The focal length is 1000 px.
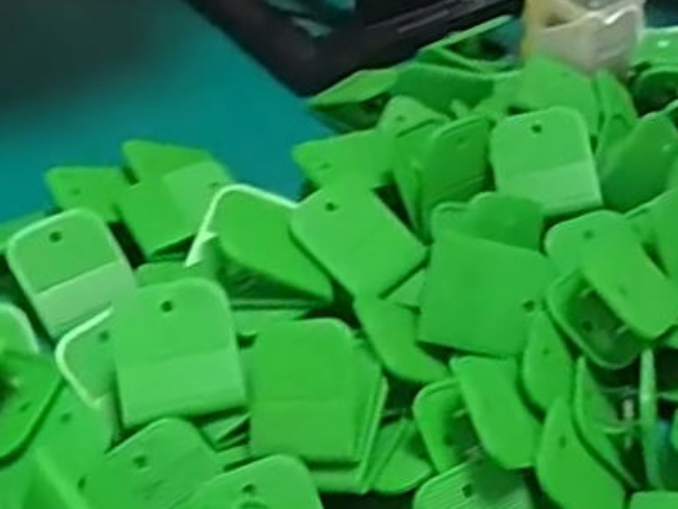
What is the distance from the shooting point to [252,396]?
401 mm

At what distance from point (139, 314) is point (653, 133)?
0.877ft

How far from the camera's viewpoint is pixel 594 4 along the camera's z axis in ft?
1.822

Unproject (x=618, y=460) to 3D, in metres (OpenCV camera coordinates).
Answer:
(0.114, 0.084, 0.394)

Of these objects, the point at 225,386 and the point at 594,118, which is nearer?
the point at 225,386

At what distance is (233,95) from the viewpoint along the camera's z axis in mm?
622

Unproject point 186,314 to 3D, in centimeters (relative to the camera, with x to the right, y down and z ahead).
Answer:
(-6.1, 2.5, 41.0)

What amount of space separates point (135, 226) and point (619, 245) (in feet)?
0.755

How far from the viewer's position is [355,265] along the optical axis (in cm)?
44.2

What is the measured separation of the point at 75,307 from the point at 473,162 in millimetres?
197

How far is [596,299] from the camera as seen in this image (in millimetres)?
399

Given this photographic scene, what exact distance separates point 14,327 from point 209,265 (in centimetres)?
8.9

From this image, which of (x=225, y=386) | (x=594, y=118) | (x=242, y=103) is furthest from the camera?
(x=242, y=103)

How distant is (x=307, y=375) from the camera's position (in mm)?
390

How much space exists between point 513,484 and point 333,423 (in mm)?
74

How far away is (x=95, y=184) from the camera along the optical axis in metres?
0.520

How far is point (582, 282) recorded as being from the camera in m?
0.398

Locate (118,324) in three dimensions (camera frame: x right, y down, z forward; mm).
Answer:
(-88, 29, 414)

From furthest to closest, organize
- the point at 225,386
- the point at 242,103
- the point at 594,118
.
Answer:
the point at 242,103
the point at 594,118
the point at 225,386

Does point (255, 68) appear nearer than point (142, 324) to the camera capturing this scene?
No

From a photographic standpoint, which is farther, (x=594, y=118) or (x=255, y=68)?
(x=255, y=68)

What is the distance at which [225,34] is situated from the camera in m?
0.645

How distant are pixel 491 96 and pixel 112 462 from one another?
0.293 m
